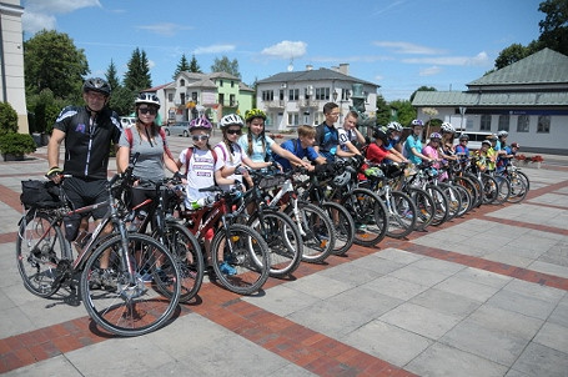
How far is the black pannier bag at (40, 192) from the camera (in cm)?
406.6
